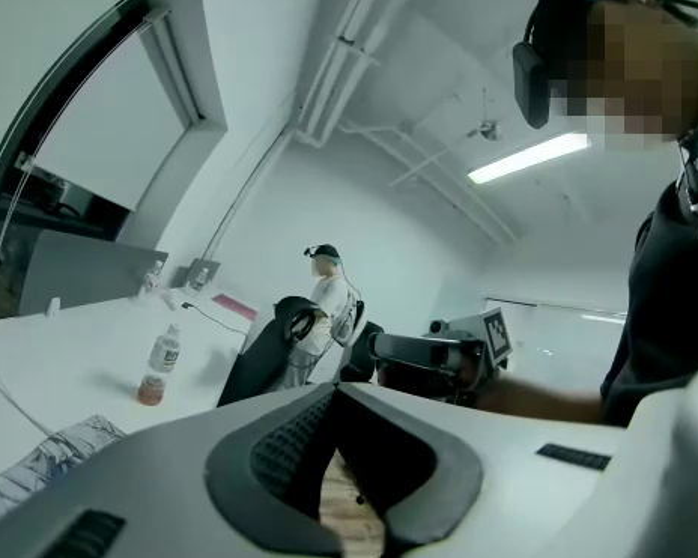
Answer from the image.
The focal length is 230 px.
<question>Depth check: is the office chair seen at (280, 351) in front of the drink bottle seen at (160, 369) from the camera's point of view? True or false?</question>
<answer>False</answer>
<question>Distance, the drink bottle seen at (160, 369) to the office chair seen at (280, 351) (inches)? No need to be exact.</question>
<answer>Approximately 14 in</answer>
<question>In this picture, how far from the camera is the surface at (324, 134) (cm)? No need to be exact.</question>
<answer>Approximately 226 cm</answer>
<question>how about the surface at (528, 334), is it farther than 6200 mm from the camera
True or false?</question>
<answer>False</answer>
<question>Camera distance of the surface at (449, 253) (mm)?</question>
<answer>Approximately 3459 mm</answer>
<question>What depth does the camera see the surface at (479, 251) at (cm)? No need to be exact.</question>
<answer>Approximately 372 cm</answer>
